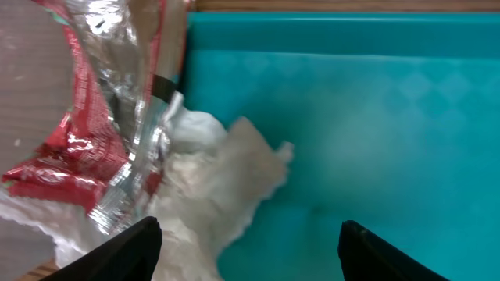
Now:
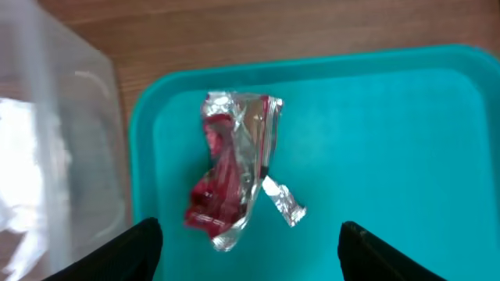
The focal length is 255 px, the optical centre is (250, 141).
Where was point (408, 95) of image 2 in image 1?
out of view
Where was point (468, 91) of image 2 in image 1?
out of view
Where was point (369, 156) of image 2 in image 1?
[464, 203]
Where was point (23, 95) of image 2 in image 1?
out of view
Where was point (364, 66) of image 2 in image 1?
[488, 44]
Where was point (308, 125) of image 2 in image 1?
[365, 131]
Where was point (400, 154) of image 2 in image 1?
out of view
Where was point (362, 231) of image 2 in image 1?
on the gripper
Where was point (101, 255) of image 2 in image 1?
on the gripper
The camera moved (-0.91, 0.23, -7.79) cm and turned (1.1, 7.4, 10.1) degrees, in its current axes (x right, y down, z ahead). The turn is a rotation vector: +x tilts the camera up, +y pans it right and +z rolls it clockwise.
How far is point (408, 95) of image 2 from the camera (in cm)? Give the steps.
Match in image 1: out of view, so can't triangulate
Estimated depth ≈ 20.8 cm
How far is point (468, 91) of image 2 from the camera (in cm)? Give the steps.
Match in image 1: out of view, so can't triangulate
Estimated depth ≈ 20.6 cm
